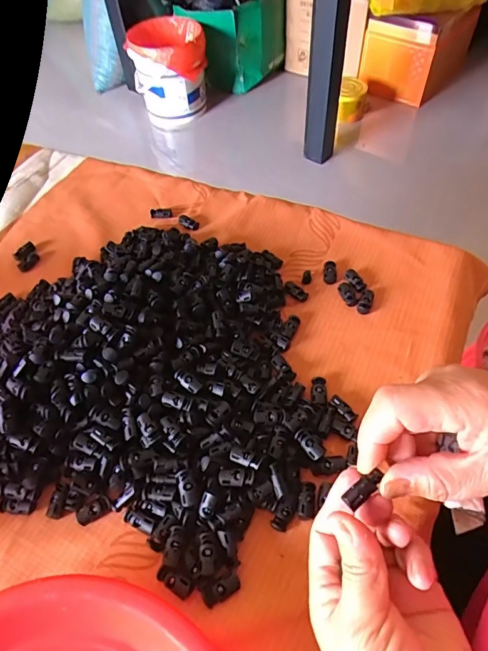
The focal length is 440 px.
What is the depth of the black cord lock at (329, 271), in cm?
48.3
